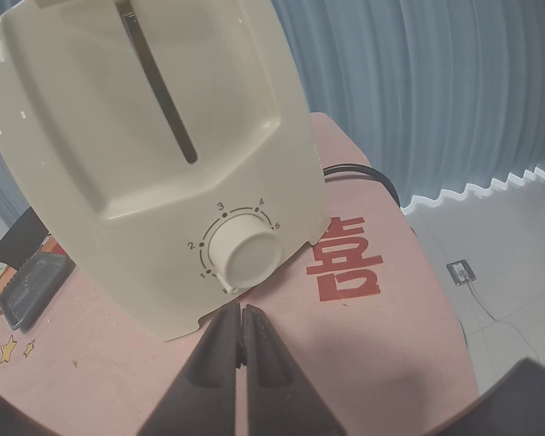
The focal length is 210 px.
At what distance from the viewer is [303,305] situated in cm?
10.3

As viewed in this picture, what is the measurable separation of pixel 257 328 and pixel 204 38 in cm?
11.1

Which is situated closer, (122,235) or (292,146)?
(122,235)

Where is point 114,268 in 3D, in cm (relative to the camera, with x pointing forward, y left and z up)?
(6.4, 6.0, -2.1)

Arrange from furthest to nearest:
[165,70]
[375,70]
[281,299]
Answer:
[375,70] → [281,299] → [165,70]

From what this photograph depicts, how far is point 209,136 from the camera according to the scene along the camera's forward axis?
7.0 centimetres

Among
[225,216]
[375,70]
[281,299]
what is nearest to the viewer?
[225,216]

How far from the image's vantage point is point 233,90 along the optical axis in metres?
0.07

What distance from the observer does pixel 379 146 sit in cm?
93.2

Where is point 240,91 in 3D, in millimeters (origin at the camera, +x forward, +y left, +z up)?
(70, 11, 49)

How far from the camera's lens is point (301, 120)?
88 millimetres

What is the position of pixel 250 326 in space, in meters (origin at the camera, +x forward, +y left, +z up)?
(0.078, 0.008, -0.044)

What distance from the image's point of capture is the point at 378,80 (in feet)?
2.39

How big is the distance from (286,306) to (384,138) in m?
1.05

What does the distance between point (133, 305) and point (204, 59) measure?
105 mm

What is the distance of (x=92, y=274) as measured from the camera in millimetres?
61

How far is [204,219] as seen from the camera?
75 mm

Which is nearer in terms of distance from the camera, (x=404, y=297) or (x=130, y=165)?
(x=130, y=165)

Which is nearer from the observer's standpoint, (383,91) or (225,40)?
(225,40)

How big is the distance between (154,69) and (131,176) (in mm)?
37

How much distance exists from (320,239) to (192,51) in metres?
0.12

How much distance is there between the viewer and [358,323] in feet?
0.29

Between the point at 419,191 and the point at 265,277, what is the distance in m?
1.29
